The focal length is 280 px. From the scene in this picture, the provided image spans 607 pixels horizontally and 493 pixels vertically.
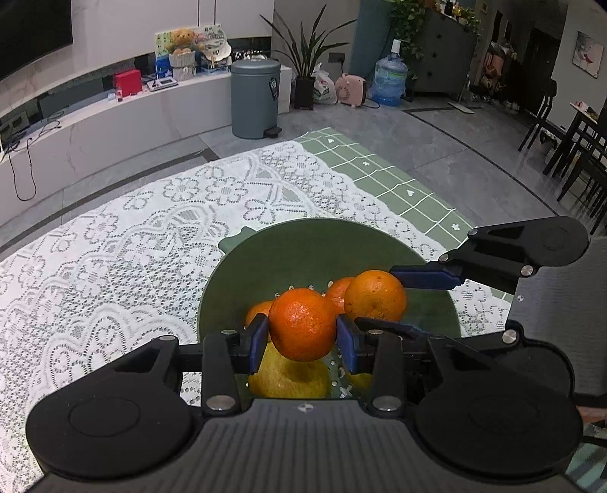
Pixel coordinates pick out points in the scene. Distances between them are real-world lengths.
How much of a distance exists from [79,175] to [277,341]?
4.894ft

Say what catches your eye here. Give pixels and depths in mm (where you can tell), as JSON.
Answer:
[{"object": "grey bin", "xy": [255, 99], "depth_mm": 1219}, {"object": "water bottle", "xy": [390, 77]}, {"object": "lace cloth", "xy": [132, 242]}, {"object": "green checked cloth", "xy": [409, 189], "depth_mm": 457}, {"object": "green colander bowl", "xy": [303, 246], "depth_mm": 264}, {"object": "plant", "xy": [305, 57], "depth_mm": 1489}]

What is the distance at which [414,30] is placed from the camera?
5.607 feet

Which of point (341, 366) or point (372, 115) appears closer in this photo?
point (341, 366)

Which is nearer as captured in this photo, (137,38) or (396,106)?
(137,38)

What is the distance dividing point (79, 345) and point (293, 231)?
262 mm

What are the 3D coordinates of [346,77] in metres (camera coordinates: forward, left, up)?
(1.739, -0.296, 1.265)

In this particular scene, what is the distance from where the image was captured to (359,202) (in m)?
0.415

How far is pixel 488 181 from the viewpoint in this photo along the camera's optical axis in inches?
55.75

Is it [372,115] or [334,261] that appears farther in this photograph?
[372,115]

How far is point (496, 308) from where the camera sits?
305 millimetres

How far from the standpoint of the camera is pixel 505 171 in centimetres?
158.3

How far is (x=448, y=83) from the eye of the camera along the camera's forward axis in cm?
238.6

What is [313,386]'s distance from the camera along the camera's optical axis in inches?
7.15

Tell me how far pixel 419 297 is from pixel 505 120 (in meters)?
4.076

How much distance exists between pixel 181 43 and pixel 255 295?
1.554m

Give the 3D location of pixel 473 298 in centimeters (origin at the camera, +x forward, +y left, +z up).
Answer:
(31.4, -21.5, -5.7)

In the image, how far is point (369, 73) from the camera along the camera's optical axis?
2.059 metres
